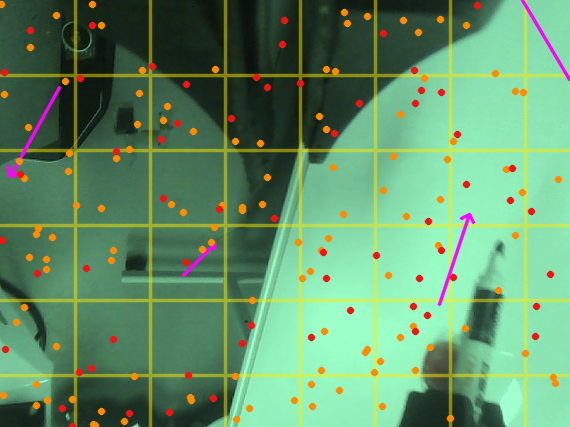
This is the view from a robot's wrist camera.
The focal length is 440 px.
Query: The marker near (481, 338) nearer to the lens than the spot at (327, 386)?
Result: Yes.
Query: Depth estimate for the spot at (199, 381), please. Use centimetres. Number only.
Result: 162.8
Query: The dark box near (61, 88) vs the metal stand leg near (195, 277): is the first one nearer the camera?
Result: Yes.
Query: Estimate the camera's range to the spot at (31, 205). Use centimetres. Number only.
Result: 113.2
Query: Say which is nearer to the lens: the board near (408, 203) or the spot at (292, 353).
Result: board near (408, 203)
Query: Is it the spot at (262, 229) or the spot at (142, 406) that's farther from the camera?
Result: spot at (142, 406)
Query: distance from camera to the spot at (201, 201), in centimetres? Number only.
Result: 127.6
